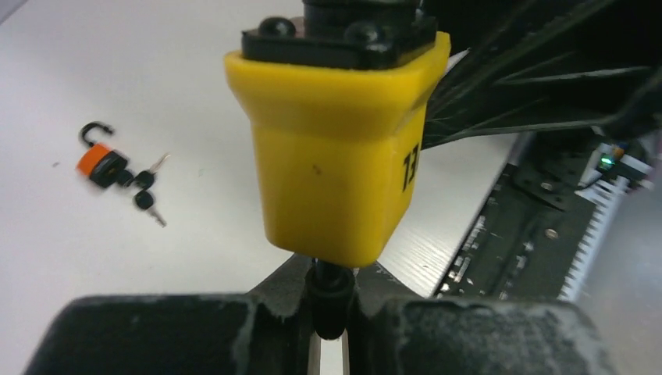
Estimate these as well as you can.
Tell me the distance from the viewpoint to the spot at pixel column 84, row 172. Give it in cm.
39.8cm.
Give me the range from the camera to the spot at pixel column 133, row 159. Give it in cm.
42.1cm.
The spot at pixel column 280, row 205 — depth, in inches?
2.9in.
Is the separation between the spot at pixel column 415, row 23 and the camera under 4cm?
No.
